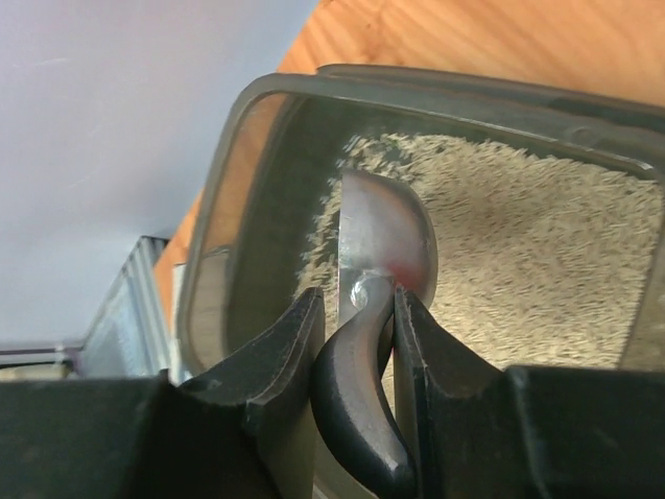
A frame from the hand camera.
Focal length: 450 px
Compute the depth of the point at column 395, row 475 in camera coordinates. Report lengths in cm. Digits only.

8.2

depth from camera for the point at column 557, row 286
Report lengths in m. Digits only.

0.246

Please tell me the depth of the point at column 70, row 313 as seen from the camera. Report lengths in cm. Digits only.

75.0

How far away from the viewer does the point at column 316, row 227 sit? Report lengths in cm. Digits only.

40.3

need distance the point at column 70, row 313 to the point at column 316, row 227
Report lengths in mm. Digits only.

554

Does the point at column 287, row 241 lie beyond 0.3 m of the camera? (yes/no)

yes

